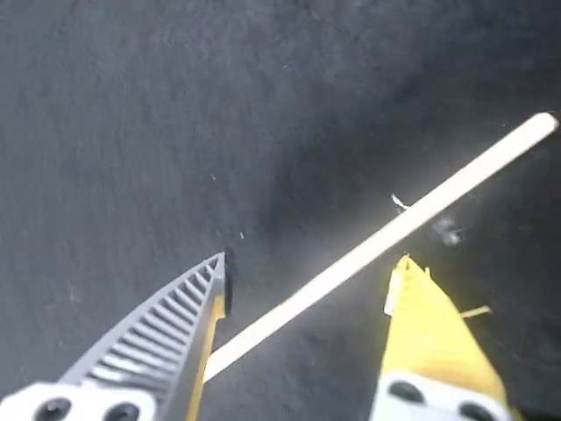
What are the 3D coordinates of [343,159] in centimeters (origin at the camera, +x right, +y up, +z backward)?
(2.2, 1.7, -13.7)

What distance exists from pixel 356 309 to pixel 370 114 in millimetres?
66

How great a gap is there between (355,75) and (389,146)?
0.026 metres

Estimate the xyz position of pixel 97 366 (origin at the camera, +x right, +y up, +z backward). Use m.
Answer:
(-0.039, -0.034, -0.085)

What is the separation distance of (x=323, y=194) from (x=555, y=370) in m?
0.092

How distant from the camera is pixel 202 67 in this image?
0.150 m

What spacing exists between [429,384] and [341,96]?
0.091 metres

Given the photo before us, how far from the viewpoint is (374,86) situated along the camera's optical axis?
12.8cm

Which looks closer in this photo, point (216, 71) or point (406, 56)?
point (406, 56)

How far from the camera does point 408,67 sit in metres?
0.124

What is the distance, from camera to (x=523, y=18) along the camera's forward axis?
0.111m

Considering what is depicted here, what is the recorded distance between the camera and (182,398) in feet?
0.272

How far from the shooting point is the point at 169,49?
153mm

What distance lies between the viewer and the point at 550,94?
0.369ft

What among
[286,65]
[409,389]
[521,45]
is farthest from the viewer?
[286,65]

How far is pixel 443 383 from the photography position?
77mm

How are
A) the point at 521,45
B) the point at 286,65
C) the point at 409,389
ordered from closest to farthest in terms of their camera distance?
the point at 409,389
the point at 521,45
the point at 286,65

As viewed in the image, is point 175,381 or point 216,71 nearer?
point 175,381

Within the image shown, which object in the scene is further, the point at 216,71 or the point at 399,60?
the point at 216,71

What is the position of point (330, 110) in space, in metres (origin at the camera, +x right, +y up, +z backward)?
(0.017, 0.034, -0.135)

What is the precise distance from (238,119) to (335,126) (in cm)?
3.7

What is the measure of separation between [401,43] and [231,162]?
0.236 ft

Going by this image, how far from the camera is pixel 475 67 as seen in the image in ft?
0.385
